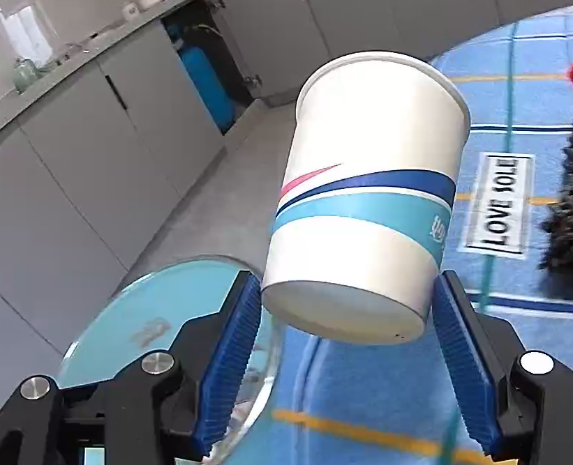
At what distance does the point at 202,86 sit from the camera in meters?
1.950

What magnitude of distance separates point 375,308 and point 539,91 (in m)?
0.295

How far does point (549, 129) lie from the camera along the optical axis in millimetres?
265

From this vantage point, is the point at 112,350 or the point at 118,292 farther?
the point at 118,292

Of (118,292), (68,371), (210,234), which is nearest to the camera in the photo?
(68,371)

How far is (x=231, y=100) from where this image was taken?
6.956 ft

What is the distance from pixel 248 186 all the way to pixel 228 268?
1.406m

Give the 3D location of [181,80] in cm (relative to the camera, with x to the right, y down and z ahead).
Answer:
(-45.7, -62.7, 171.1)

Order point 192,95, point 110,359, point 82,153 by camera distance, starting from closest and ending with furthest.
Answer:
point 110,359, point 82,153, point 192,95

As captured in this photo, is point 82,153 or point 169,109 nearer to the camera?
point 82,153

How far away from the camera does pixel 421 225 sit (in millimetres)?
119

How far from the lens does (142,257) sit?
1.586 metres

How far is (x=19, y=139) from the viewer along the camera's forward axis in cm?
111.4

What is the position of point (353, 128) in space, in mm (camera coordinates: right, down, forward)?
(20, -32, 129)

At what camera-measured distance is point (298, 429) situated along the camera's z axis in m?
0.197

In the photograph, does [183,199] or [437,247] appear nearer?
[437,247]

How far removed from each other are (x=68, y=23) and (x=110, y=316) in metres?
2.009

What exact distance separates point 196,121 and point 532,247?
1.745 meters

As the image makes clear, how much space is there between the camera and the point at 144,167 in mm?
1553

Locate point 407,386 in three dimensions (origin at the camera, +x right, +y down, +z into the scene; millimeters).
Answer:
(51, 69, 177)

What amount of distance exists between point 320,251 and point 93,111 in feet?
4.836

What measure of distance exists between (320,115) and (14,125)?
4.285 ft

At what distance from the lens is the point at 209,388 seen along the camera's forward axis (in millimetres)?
79
